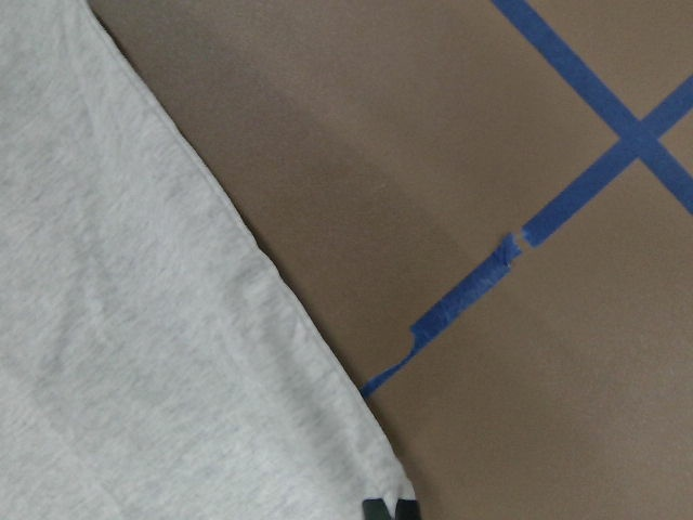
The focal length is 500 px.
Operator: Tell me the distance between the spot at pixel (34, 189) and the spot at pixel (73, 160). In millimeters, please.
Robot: about 22 mm
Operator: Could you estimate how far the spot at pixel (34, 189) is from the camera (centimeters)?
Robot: about 21.8 cm
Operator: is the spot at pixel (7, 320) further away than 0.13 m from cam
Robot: yep
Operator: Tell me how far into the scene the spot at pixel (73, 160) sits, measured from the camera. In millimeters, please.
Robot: about 217 mm
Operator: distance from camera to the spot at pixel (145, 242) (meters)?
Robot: about 0.214 m
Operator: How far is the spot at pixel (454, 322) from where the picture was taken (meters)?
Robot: about 0.205 m
